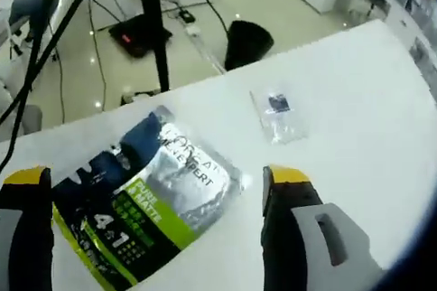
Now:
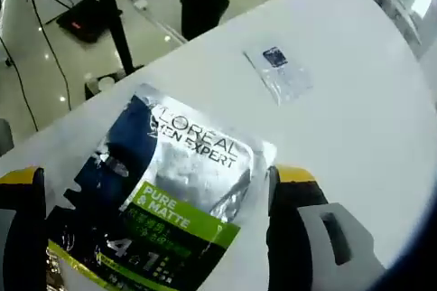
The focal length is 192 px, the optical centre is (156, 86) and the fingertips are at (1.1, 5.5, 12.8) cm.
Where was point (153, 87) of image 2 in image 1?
[169, 109]
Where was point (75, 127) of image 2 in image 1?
[96, 127]
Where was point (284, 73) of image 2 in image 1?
[282, 119]
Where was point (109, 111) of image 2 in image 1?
[128, 121]
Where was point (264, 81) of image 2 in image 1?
[262, 123]
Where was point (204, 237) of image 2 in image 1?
[167, 234]
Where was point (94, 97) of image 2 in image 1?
[120, 107]
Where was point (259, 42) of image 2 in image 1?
[272, 86]
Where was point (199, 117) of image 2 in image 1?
[197, 140]
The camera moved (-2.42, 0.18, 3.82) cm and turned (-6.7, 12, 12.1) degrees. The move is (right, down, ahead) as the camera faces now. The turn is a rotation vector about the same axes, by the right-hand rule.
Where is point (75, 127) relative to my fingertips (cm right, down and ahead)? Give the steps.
Match in image 1: (96, 127)
Lens distortion: too large to triangulate
Depth ≈ 13.9 cm
Right of the camera ≈ -6.4 cm
Down from the camera ≈ 3.3 cm
From the fingertips = (right, down, depth) - fingertips = (-6.4, 3.3, 13.9) - (1.1, 5.5, 12.8) = (-7.5, -2.2, 1.1) cm
Would the fingertips close on that exact spot? no
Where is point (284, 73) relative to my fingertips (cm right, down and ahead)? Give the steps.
Match in image 1: (282, 119)
Lens distortion: large, but it has little effect on this depth
With the camera's turn undone = (282, 119) rotated by (6.7, -12, -12.1) degrees = (232, 74)
Shift in x = 232 - 284 = -52 px
Pixels from centre = 232 - 156 = 76 px
Depth = (focal length * move right - pixels from centre * move ahead) / shift = (192 * (-2.42) - 76 * 3.82) / (-52) = (-464.64 - 290.32) / (-52) = -754.96 / (-52) = 14.5 cm
Right of the camera ≈ 11.6 cm
Down from the camera ≈ -1.1 cm
From the fingertips = (right, down, depth) - fingertips = (11.6, -1.1, 14.5) - (1.1, 5.5, 12.8) = (10.5, -6.6, 1.7) cm
Would the fingertips close on that exact spot? no
